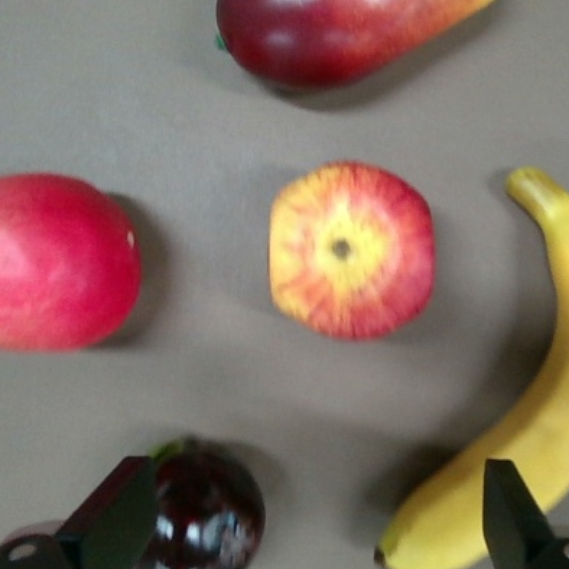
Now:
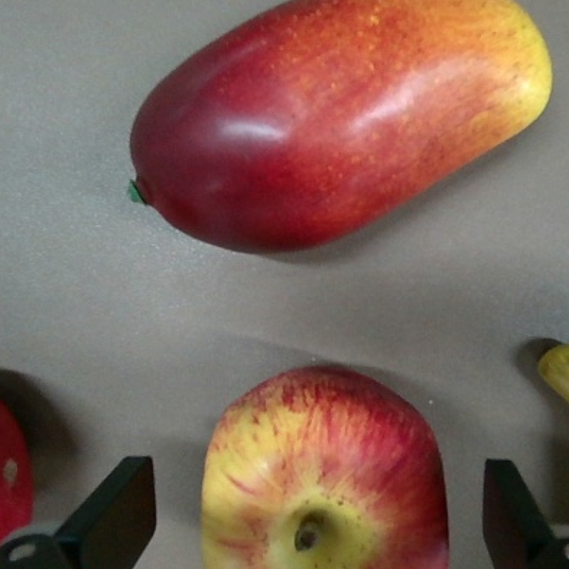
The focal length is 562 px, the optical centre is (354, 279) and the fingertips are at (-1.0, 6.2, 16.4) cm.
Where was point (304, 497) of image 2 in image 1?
[338, 220]
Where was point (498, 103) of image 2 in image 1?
out of view
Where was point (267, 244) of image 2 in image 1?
[312, 80]
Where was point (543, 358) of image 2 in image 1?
[508, 177]
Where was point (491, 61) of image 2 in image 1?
out of view
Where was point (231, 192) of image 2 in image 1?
[288, 33]
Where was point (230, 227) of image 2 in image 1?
[286, 61]
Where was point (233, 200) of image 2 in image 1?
[289, 39]
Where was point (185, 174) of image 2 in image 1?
[257, 21]
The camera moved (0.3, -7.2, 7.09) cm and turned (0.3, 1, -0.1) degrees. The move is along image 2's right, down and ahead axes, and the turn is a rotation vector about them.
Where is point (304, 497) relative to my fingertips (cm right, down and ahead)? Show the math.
In image 1: (338, 220)
Lens distortion: small
With the camera's turn undone = (338, 220) rotated by (-0.3, -1, 0.1) degrees = (328, 223)
Parallax in y = 223 − 497 = -274 px
Pixels from centre = 223 − 279 = -56 px
Depth = (focal length × move down − pixels from centre × move ahead) / parallax = (562 × (-7.2) − (-56) × 7.09) / (-274) = (-4046.4 − (-397.04)) / (-274) = -3649.36 / (-274) = 13.3 cm
Right of the camera = (x − centre x) × depth / focal length = (304 − 354) × 13.3 / 562 = -1.2 cm
Down from the camera = (y − centre y) × depth / focal length = (497 − 279) × 13.3 / 562 = 5.2 cm
Offset = (right, down, depth) − fingertips = (-1.2, 5.2, 13.3) − (-1.0, 6.2, 16.4) = (-0.2, -1.0, -3.1) cm
Between the fingers? maybe
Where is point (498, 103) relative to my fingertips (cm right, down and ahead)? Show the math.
In image 1: out of view, so can't triangulate
Depth by eye ≈ 15.1 cm
Right of the camera = (x − centre x) × depth / focal length = (498 − 354) × 15.1 / 562 = 3.9 cm
Down from the camera = (y − centre y) × depth / focal length = (103 − 279) × 15.1 / 562 = -4.7 cm
Offset = (right, down, depth) − fingertips = (3.9, -4.7, 15.1) − (-1.0, 6.2, 16.4) = (4.9, -10.9, -1.3) cm
Between the fingers? no
